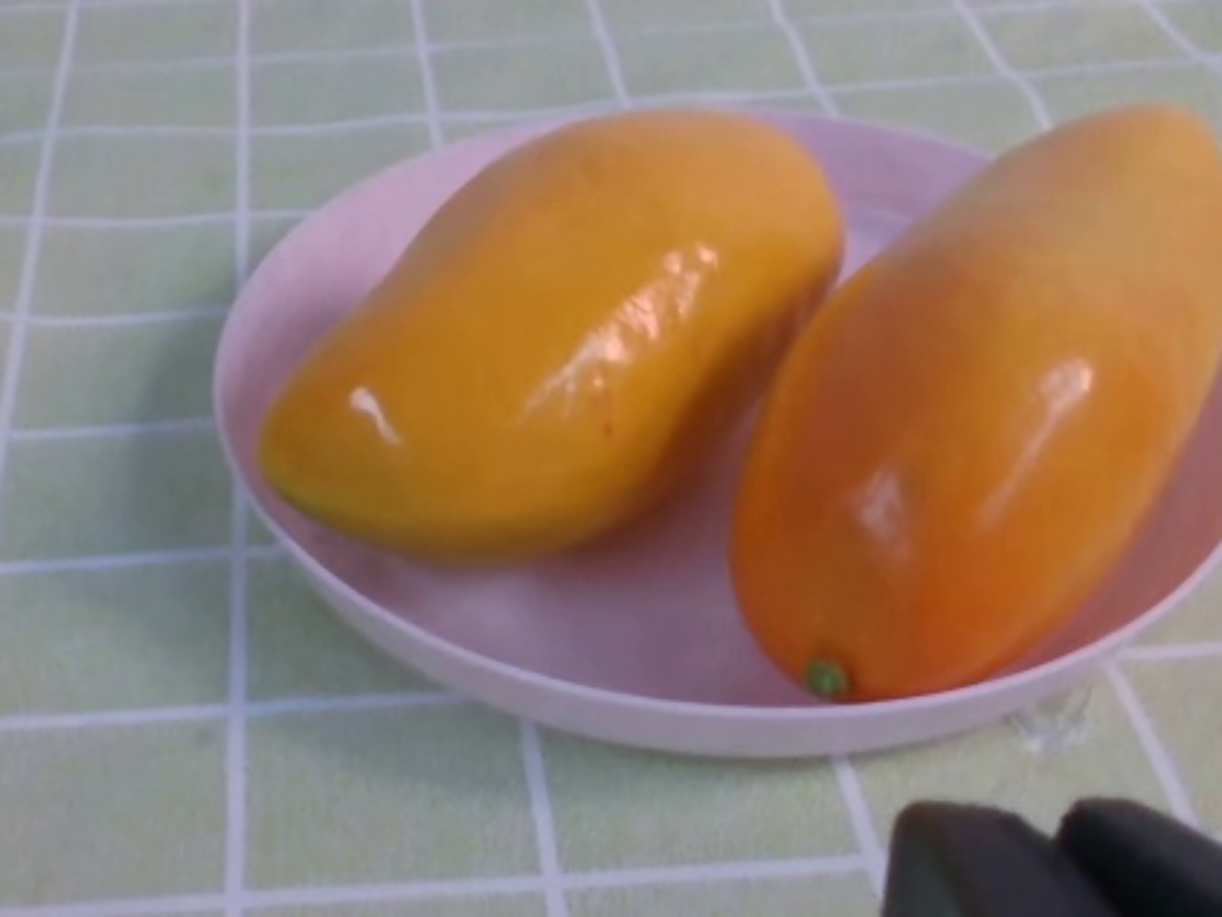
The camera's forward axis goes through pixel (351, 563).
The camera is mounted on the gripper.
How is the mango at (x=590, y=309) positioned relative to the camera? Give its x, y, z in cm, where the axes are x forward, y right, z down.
(27.7, 3.8, -4.0)
